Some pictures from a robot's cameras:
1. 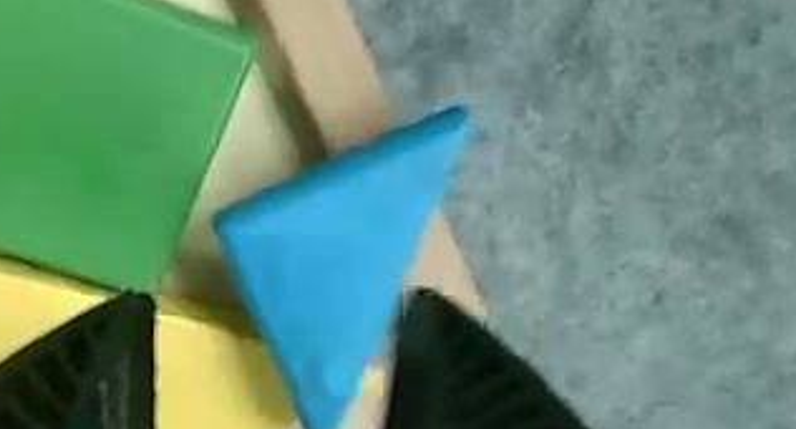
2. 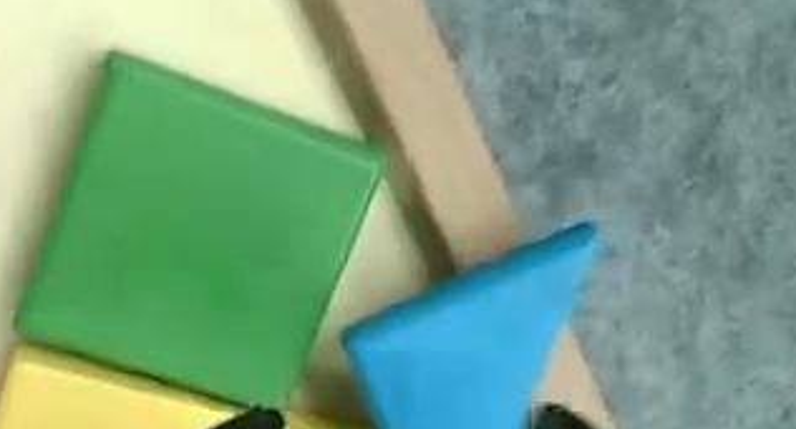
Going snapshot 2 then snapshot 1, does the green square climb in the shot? yes
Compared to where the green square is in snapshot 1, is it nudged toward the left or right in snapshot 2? right
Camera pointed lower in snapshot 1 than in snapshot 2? yes
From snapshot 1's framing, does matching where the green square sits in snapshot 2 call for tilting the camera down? no
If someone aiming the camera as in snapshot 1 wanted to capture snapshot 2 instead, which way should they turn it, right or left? left
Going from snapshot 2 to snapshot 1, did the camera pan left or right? right
